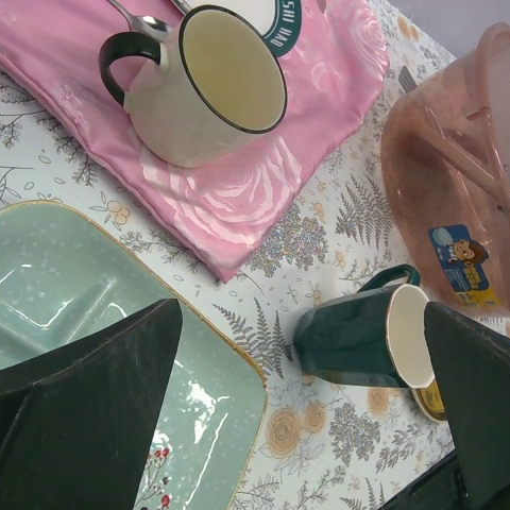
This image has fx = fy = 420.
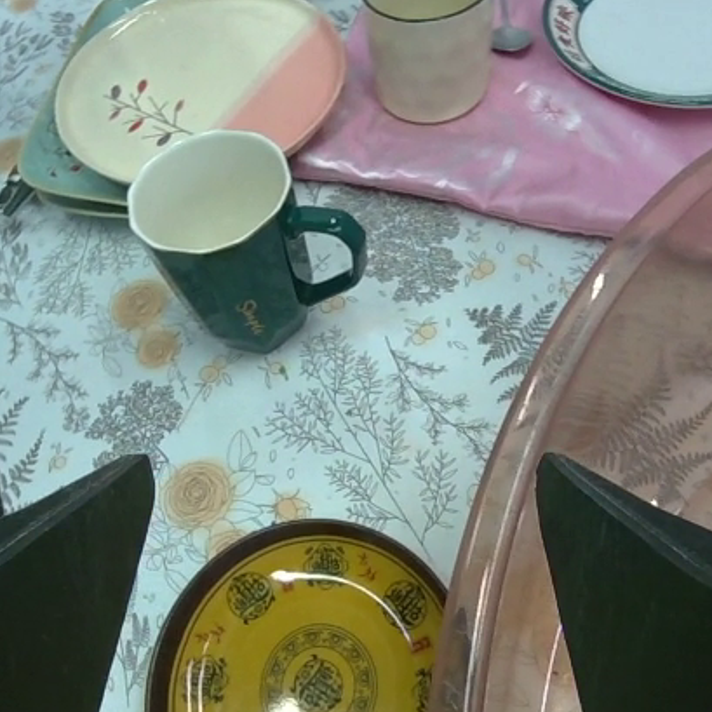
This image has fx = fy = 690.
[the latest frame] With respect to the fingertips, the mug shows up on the left side of the frame.
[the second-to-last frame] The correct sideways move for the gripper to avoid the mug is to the right.
